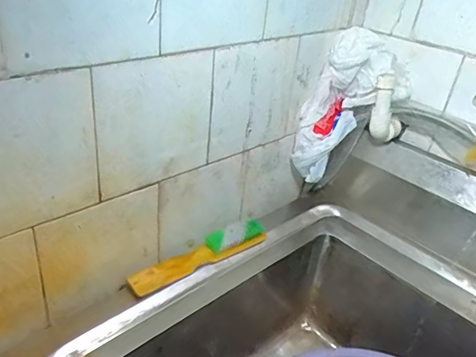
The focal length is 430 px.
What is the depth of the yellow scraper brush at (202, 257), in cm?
56.1
